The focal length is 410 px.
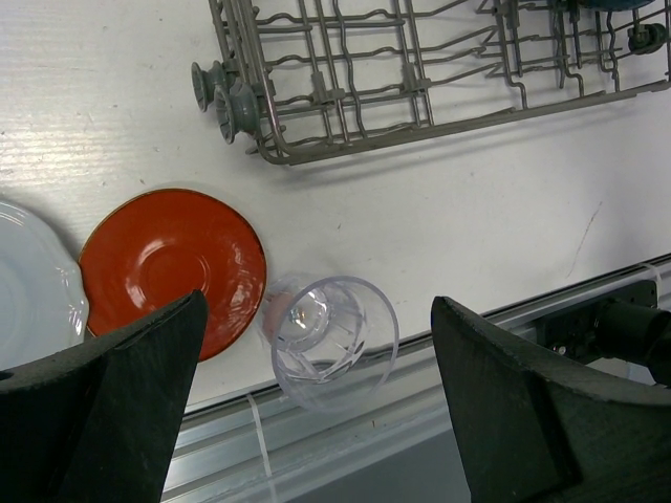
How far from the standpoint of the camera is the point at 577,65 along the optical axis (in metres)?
0.427

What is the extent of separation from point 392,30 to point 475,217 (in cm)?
18.3

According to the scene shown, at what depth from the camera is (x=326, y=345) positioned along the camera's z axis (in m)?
0.342

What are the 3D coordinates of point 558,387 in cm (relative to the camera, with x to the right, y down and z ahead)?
(3.8, 2.2, 6.9)

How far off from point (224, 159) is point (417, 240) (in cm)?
18.0

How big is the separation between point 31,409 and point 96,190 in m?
0.237

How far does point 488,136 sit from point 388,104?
114mm

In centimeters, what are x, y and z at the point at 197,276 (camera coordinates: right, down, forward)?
(-9.5, 1.5, 28.6)

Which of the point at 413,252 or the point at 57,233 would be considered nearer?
the point at 57,233

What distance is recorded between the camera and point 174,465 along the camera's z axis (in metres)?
0.298

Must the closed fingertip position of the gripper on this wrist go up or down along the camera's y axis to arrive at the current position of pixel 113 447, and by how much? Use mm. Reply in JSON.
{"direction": "down", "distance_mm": 25}

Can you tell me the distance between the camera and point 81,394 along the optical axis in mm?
77

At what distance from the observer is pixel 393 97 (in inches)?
13.42

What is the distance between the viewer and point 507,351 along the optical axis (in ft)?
0.302

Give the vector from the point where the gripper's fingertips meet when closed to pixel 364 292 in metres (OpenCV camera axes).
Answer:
(0.032, 0.015, 0.202)

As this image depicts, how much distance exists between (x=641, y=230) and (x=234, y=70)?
20.16 inches

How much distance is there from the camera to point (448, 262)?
0.385 metres

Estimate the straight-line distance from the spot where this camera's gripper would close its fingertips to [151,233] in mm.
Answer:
168

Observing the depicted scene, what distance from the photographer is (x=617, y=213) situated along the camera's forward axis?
0.480m

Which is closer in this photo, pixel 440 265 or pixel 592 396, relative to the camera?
pixel 592 396

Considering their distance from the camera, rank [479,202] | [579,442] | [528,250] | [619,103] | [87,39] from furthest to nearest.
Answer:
[619,103] > [528,250] > [479,202] > [87,39] > [579,442]

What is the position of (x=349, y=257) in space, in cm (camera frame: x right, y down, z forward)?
(1.3, 0.2, 34.4)

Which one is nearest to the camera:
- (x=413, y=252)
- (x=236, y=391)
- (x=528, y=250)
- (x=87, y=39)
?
(x=87, y=39)

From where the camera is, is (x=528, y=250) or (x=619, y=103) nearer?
(x=528, y=250)

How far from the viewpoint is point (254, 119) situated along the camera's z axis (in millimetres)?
209

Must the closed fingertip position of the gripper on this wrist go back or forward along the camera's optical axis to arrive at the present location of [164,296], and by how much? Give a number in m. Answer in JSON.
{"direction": "forward", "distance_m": 0.128}
